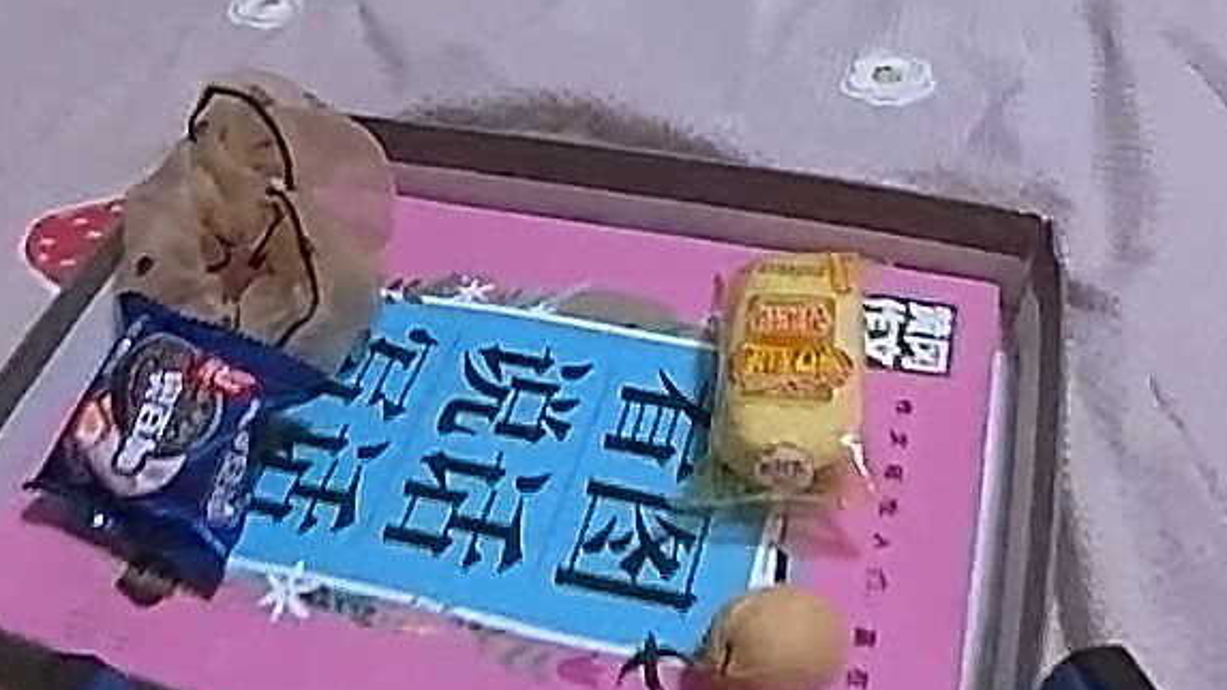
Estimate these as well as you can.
> Looking from the camera, where would a wedge on the beige drawstring pouch stop it from drifting sideways into the yellow snack pack, right or left?
Options: left | right
right
> I want a half-size crop that includes the beige drawstring pouch. Which half do I discard, left or right?
Options: right | left
right
> Suppose a bug flipped the camera feed horizontally. Would the blue cookie packet at column 163, row 429 then show up to the right or left of the yellow snack pack?
Options: right | left
right
> Would a person facing the camera need to reach to their right to get the blue cookie packet at column 163, row 429?
Options: yes | no
yes
